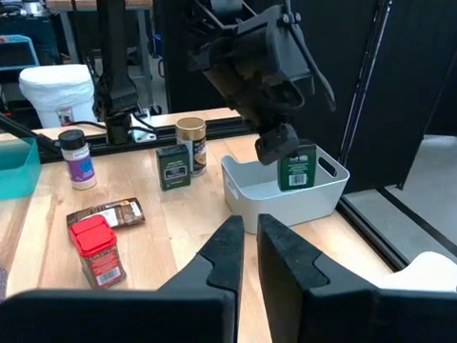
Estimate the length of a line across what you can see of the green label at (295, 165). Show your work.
Real size ≈ 6.5 cm
Endpoints: (278, 165), (317, 165)
Size in pixels = 317 - 278 = 39 px
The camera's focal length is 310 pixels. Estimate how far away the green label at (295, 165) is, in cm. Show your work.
Distance from the camera = focal length · real size / size in pixels = 310 · 6.5 / 39 = 51.7 cm
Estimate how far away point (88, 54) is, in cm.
238.4
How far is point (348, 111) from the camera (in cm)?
158.1
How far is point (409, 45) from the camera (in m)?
1.434
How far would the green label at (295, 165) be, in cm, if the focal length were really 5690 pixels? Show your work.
Distance from the camera = focal length · real size / size in pixels = 5690 · 6.5 / 39 = 948.3 cm
